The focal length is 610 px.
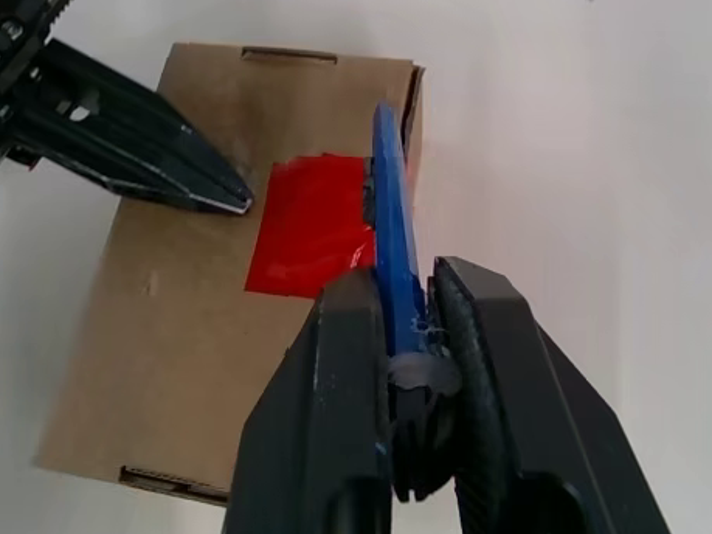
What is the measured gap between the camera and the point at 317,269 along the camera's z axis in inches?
6.88

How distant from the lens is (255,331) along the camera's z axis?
0.173 metres

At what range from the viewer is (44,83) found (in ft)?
0.572

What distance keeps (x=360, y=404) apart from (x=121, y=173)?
0.136 m

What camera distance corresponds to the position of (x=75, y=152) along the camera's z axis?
0.172 meters

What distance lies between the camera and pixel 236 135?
0.194 meters

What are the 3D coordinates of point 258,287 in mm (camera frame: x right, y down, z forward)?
(-28, 6, 177)

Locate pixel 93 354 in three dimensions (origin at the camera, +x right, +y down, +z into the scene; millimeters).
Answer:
(-75, 25, 180)

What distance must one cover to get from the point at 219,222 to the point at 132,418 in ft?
0.194

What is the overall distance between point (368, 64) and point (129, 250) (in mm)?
94

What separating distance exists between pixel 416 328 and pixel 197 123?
143 millimetres

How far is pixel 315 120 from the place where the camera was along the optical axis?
0.191 metres

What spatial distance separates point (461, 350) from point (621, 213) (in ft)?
0.599

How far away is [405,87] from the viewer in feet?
0.621

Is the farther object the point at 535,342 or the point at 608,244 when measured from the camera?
the point at 608,244

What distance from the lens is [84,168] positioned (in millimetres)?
175

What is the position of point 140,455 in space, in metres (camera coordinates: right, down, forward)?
(-0.057, 0.050, 0.168)

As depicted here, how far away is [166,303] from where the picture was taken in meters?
0.180

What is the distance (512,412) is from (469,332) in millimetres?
15

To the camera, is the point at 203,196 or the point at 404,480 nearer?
the point at 404,480

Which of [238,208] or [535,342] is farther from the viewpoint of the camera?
[238,208]
